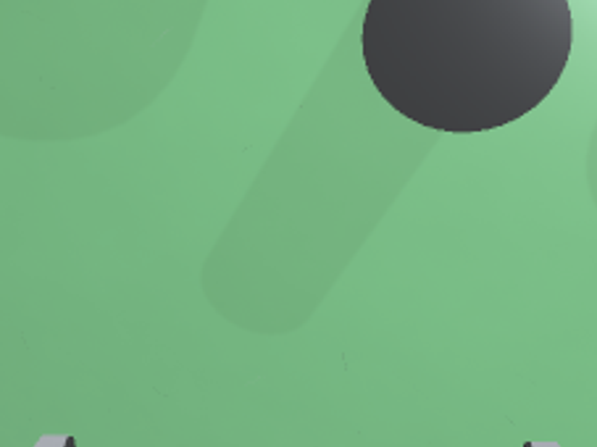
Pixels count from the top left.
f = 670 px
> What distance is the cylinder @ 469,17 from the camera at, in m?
0.151
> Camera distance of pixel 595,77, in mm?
217
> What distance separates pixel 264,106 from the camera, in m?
0.252
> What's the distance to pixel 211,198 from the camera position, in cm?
28.4
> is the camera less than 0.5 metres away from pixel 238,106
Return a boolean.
True
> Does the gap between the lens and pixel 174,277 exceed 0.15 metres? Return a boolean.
True
